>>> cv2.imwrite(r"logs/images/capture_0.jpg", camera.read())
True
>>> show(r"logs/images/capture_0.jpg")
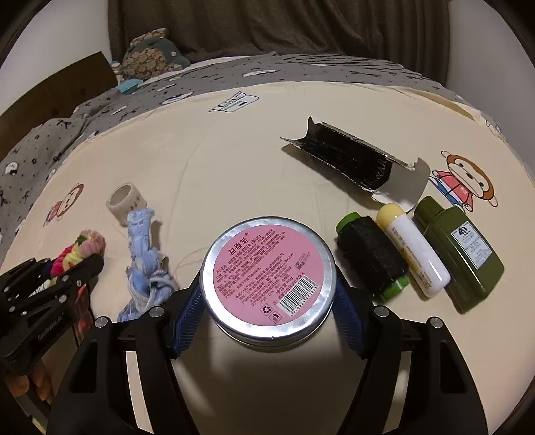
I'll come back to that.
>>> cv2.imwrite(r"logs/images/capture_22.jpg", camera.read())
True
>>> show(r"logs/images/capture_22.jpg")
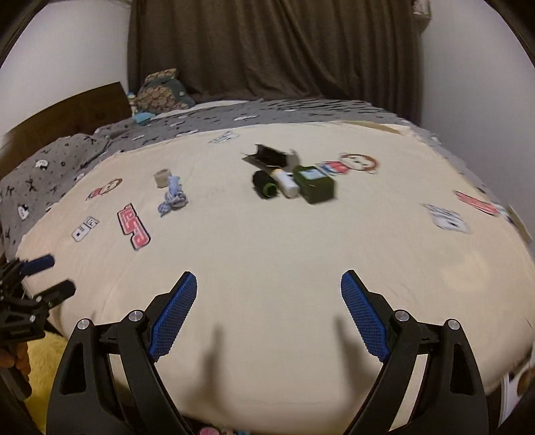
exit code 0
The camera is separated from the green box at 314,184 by 0.250 m.
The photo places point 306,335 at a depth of 0.136 m.
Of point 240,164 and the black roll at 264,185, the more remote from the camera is point 240,164.
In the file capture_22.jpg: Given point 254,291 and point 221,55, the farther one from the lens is point 221,55.
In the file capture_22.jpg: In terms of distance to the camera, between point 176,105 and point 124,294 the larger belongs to point 176,105.
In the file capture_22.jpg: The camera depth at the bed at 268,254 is 0.203 m.
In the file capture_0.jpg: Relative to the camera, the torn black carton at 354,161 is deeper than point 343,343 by 0.063 m.
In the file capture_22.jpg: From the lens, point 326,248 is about 0.200 m away.
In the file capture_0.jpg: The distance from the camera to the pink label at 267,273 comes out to 0.090 m.
